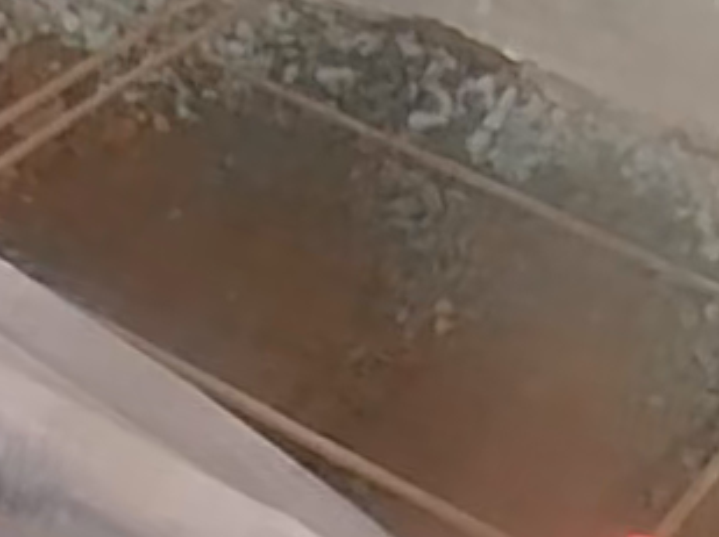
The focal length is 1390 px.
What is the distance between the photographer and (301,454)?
94.9 centimetres

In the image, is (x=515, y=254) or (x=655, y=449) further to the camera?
(x=515, y=254)

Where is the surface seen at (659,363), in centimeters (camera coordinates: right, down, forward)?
(22.2, 7.0, 101.3)

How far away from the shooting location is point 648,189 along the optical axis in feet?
3.905

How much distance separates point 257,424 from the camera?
0.952 meters

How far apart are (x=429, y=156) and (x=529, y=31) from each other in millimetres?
160

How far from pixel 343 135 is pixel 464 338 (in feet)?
0.832

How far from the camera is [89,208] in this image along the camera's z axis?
121.4cm

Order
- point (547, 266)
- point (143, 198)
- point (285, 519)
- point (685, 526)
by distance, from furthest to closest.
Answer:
1. point (143, 198)
2. point (547, 266)
3. point (685, 526)
4. point (285, 519)

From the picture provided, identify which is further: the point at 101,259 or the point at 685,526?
the point at 101,259

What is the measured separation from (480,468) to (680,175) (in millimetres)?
365

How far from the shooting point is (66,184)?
1222 millimetres

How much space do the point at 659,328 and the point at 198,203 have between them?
428 millimetres

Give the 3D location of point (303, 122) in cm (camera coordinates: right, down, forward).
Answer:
(-5.0, -13.2, 128.1)

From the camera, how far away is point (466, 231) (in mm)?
1121

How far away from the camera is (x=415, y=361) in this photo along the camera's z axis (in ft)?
3.475

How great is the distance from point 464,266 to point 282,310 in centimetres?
15.0

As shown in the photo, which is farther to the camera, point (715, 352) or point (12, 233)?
point (12, 233)

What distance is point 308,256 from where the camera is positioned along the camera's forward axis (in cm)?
115.8

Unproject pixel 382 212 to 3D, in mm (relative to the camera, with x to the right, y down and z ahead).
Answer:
(19, -45, 1148)

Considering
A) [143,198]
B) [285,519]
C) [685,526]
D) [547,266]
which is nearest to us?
[285,519]

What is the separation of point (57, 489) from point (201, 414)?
104 mm

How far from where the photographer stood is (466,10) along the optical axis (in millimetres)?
1281
